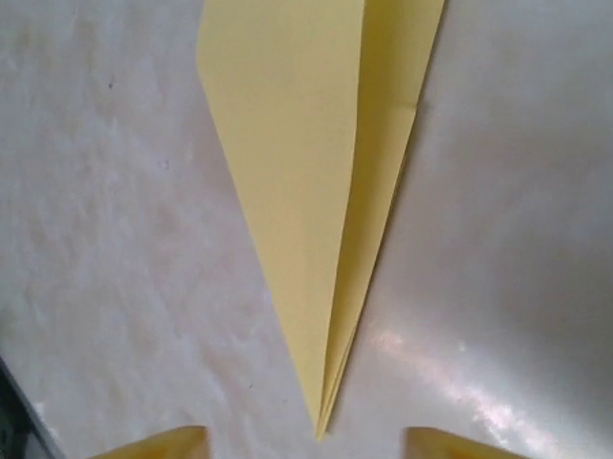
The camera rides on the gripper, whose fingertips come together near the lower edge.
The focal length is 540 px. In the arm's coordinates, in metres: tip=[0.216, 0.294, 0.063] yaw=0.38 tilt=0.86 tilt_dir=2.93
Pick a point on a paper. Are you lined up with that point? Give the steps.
Paper: pixel (323, 8)
Spot straight below the gripper: (455, 392)
Error right in the picture: about -0.040 m
Error up in the picture: about 0.105 m
Picture right, in the arm's axes = (cos(yaw), sin(yaw)) = (cos(0.38), sin(0.38)) = (0.929, 0.371)
Picture up, in the arm's axes = (-sin(yaw), cos(yaw)) = (-0.371, 0.929)
Move = error right * picture right + error up * picture up = -0.040 * (0.929, 0.371) + 0.105 * (-0.371, 0.929) = (-0.076, 0.083) m
Goal = tip + move = (0.216, 0.294) + (-0.076, 0.083) = (0.140, 0.377) m
Distance to move = sqrt((-0.076)^2 + 0.083^2) = 0.113 m
Lined up (within 0.02 m)? 0.113 >= 0.02, so no
